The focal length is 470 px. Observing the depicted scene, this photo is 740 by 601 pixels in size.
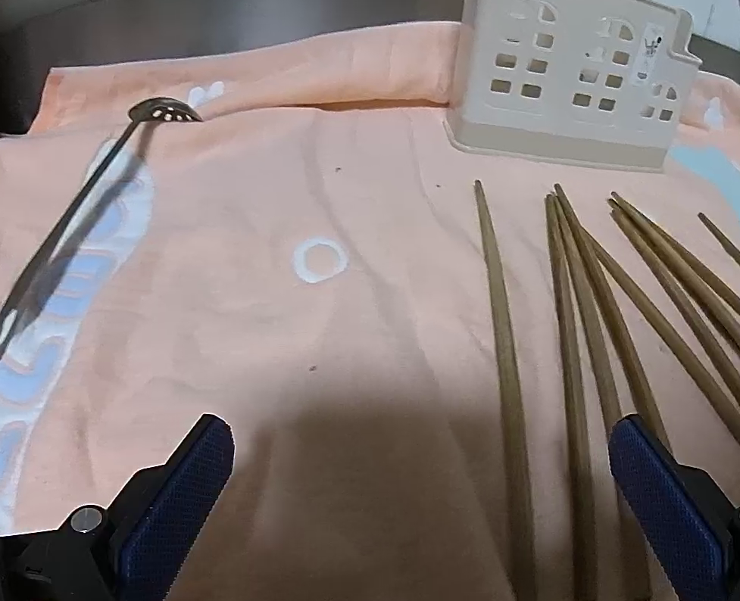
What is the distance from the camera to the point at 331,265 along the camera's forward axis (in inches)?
8.60

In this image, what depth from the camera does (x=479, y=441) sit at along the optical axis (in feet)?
0.514

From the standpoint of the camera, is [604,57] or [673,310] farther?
[604,57]

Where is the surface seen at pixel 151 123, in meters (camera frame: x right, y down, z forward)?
(-0.158, -0.123, 0.290)

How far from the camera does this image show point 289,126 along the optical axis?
1.070 ft

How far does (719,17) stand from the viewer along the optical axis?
0.355 meters

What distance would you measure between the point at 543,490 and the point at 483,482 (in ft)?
0.070

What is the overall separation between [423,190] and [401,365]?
5.24 inches

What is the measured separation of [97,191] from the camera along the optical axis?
0.844ft

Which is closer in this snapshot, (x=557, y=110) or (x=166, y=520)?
(x=166, y=520)

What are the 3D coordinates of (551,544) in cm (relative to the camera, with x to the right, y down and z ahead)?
(5.6, 8.0, 12.8)

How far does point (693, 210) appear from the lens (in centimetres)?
28.9

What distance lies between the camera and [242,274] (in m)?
0.214

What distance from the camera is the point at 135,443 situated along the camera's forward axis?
147 mm

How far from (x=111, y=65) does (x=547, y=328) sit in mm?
411

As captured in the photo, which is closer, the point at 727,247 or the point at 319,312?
the point at 319,312

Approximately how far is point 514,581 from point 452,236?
0.560ft
